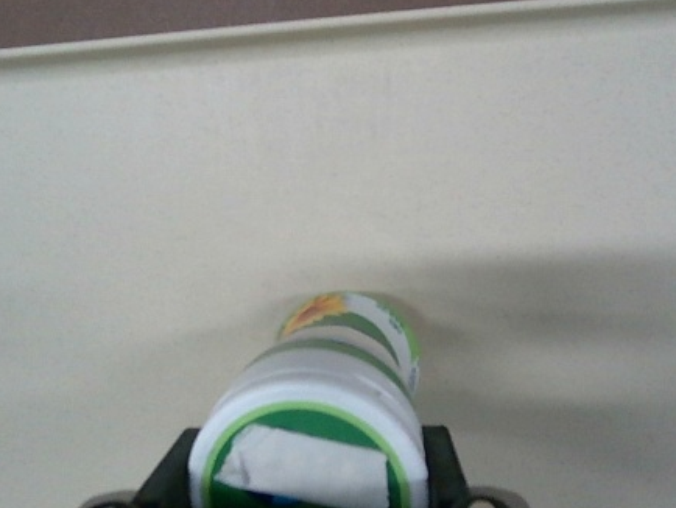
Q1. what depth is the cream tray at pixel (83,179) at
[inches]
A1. ~9.0 inches

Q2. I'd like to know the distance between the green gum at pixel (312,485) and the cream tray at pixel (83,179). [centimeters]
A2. ~15.7 centimeters

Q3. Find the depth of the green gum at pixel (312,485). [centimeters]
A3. ~12.8 centimeters

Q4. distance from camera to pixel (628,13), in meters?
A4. ~0.201 meters

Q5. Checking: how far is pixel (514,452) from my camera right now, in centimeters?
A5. ~22.5 centimeters

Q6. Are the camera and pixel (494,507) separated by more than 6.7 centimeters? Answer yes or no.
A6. yes

